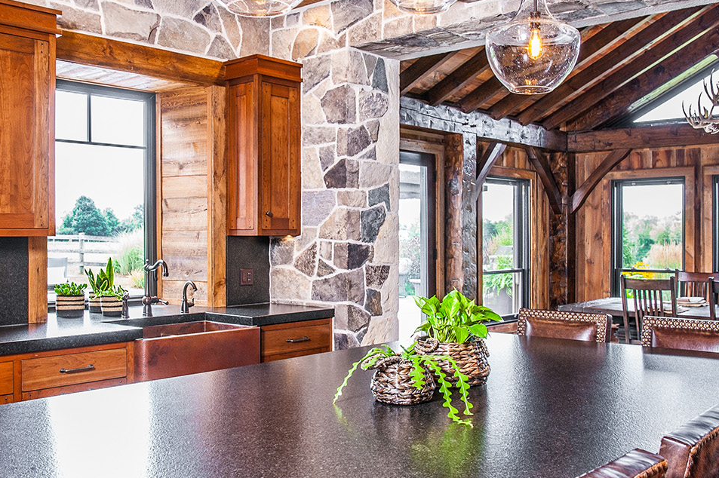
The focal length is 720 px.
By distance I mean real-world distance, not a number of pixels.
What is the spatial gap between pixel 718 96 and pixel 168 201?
432 centimetres

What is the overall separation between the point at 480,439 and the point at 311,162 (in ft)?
10.7

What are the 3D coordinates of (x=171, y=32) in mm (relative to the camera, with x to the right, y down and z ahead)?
(-1112, -1220, 4198)

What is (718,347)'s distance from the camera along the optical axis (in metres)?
2.61

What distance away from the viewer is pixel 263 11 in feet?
5.45

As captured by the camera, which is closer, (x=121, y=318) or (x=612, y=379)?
(x=612, y=379)

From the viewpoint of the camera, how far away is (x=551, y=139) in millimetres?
8881

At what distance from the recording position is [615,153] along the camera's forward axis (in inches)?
348

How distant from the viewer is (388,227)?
463cm

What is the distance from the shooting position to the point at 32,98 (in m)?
3.37

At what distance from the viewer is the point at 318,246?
454cm

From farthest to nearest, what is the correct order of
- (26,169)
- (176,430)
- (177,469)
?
(26,169) → (176,430) → (177,469)

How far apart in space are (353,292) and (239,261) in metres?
0.77

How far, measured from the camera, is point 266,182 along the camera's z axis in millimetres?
4376

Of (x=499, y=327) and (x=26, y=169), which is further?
(x=499, y=327)

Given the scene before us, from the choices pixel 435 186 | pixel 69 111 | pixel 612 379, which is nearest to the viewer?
pixel 612 379

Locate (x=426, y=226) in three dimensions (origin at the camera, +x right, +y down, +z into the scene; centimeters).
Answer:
(70, -13, 753)

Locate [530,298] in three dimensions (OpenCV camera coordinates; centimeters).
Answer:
(220, 77, 929)

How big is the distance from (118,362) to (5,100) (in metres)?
1.32

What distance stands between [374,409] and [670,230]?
8.14 meters

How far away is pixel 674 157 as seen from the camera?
882cm

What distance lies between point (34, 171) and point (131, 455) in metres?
2.41
